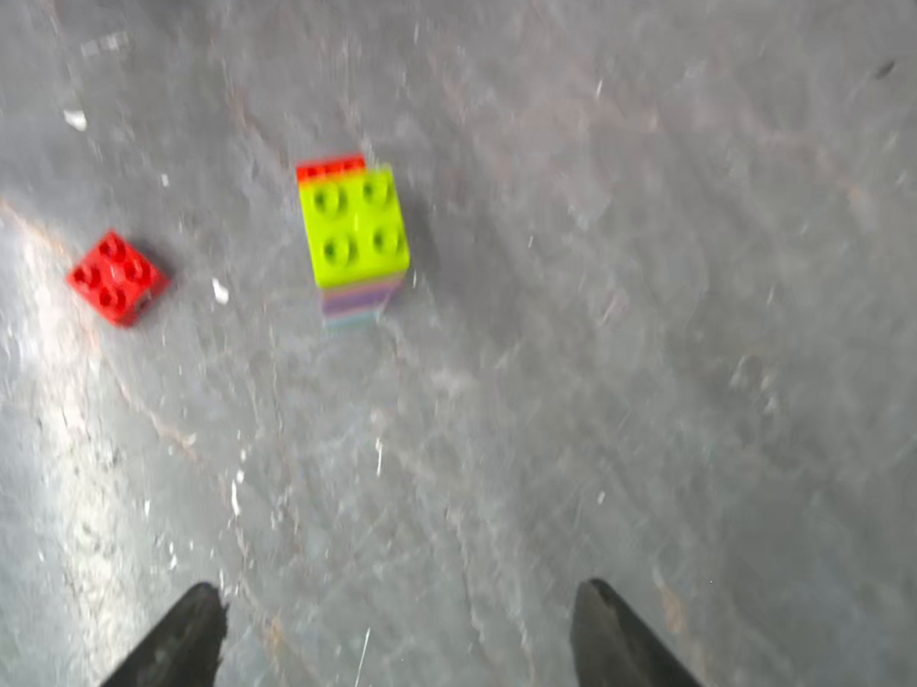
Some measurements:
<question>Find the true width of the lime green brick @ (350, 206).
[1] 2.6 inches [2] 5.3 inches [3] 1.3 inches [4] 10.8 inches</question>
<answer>3</answer>
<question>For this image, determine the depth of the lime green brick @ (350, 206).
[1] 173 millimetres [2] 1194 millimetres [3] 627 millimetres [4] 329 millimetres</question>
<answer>1</answer>
